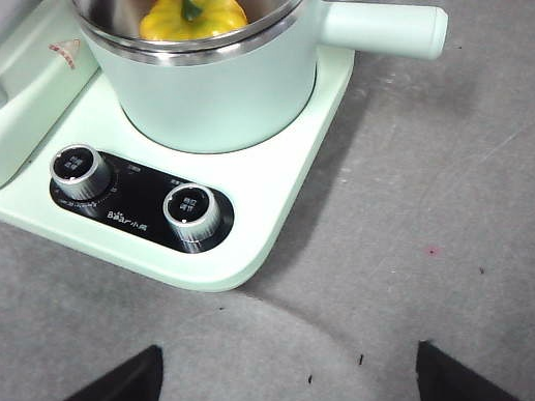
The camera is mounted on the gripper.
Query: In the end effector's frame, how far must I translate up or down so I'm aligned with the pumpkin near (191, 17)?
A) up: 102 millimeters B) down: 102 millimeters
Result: A)
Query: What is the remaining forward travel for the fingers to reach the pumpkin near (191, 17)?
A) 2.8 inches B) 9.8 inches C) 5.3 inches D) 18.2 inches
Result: B)
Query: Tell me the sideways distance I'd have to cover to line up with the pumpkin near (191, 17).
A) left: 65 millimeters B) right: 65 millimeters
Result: A)
